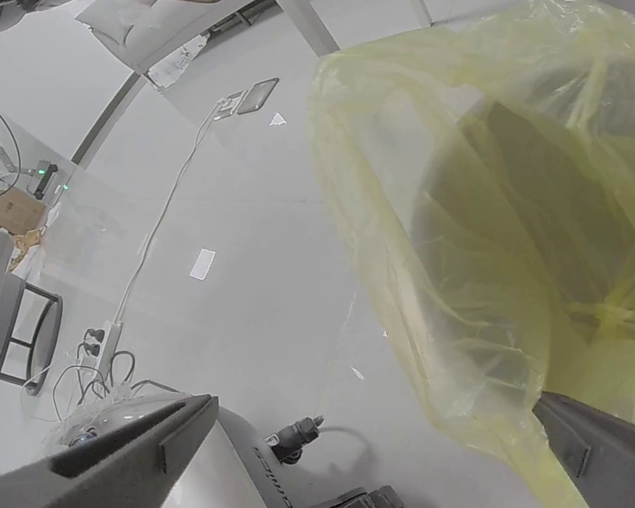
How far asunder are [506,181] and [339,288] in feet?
1.070

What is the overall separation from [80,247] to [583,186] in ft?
6.156

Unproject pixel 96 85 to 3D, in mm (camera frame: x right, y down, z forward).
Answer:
(-2185, -1565, 2702)

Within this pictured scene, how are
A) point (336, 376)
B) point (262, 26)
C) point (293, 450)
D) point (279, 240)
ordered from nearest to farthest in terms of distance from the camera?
point (293, 450)
point (336, 376)
point (279, 240)
point (262, 26)

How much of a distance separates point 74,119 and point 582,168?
3749 mm

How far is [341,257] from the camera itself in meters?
0.508

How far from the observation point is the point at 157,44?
5.790ft

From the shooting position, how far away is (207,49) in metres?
1.785

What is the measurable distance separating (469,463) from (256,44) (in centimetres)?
153.3

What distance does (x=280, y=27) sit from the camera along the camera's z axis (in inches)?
47.67

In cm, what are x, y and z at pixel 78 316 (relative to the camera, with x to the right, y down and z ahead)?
(-91.8, 24.1, 113.5)

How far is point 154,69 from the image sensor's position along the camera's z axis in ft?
7.109

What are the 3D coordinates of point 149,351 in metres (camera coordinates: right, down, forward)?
(-0.392, 0.226, 0.728)

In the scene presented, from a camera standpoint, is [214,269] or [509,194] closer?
[509,194]

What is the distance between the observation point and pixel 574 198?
7.06 inches

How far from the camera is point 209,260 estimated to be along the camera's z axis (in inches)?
28.49

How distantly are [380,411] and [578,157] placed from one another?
335 millimetres

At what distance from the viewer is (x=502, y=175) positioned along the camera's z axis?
181 millimetres

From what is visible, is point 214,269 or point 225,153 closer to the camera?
point 214,269

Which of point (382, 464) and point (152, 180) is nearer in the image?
point (382, 464)

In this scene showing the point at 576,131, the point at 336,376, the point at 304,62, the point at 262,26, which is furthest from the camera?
the point at 262,26

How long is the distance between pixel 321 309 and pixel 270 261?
0.518 ft

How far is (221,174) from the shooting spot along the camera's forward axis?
863 millimetres
